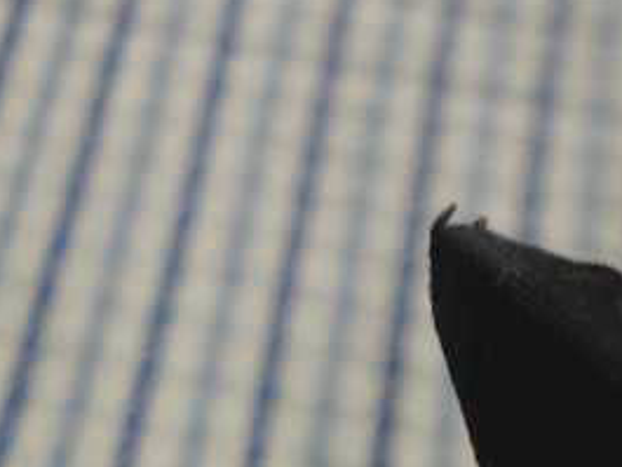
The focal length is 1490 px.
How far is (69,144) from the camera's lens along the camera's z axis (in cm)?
35.7

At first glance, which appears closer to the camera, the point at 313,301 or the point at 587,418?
the point at 587,418

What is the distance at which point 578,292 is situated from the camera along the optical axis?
0.126 meters

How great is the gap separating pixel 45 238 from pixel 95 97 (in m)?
0.042

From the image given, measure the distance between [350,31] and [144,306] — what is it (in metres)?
0.095

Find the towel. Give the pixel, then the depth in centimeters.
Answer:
[404, 69], 37.5 centimeters

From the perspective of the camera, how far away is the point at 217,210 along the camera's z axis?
0.349 meters

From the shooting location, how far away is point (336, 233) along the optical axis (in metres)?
0.348

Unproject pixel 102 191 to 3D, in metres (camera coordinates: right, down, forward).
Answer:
(-0.049, -0.010, 0.351)

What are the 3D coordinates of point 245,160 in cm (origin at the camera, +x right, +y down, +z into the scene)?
(-1.6, -1.7, 35.8)

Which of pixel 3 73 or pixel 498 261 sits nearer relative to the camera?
pixel 498 261

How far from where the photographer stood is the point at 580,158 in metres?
0.365

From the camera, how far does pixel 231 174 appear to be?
13.98 inches

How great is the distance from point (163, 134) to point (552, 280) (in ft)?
0.784

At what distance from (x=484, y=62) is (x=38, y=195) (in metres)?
0.116

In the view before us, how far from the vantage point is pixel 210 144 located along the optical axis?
360 millimetres

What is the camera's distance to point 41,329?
1.080 ft
